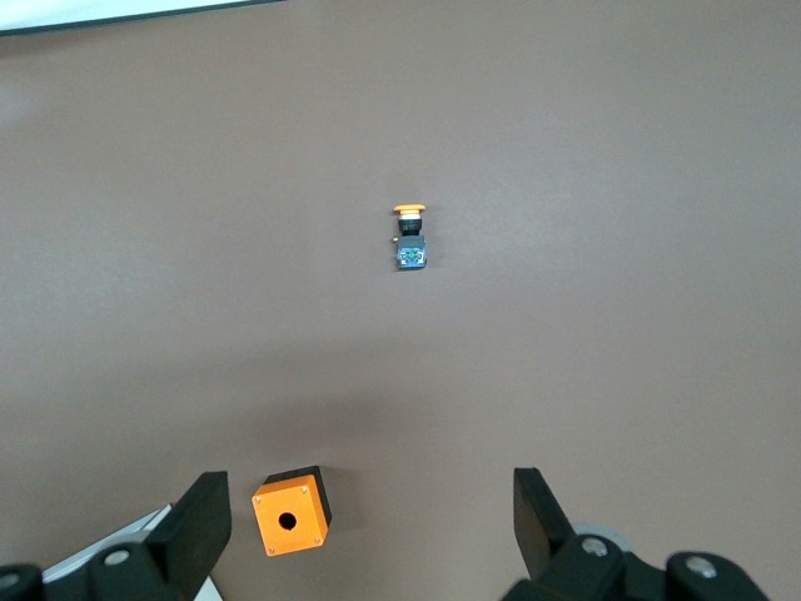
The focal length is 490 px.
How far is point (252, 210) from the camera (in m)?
0.625
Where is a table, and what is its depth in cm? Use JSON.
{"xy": [371, 490], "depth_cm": 63.9}
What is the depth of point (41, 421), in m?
0.650
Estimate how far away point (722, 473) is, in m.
0.619
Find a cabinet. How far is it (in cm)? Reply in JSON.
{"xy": [289, 508], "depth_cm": 57.6}
